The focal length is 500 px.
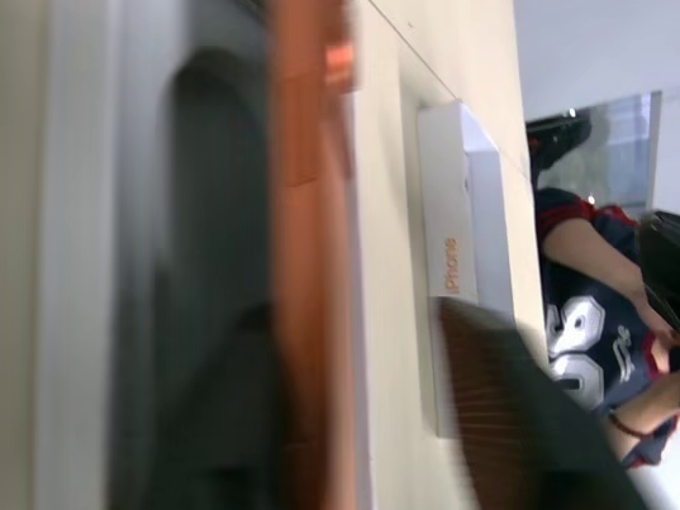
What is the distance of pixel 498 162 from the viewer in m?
0.38

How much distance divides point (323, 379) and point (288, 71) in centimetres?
5.4

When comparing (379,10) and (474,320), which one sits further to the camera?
(379,10)

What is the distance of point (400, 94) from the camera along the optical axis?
29.4 cm

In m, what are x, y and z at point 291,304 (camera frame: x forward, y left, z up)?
(0.076, 0.007, -0.008)

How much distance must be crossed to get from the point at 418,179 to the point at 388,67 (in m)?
0.07

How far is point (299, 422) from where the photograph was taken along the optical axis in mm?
70

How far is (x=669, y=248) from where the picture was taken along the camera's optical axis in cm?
15.1

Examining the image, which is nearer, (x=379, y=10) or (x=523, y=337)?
(x=523, y=337)

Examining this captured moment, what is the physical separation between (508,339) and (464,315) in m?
0.01

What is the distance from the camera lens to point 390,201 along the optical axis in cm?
26.0

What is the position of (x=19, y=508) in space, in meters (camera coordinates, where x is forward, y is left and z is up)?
(0.089, 0.061, -0.048)

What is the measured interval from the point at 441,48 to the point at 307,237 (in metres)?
0.35

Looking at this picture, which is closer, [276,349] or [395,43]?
[276,349]

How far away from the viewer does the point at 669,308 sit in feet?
0.52

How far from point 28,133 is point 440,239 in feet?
0.77

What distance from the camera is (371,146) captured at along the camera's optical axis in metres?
0.25

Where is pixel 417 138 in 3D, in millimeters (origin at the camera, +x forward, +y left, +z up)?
(310, -47, 71)

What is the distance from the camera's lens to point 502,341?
76 mm

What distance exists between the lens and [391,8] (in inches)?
11.70
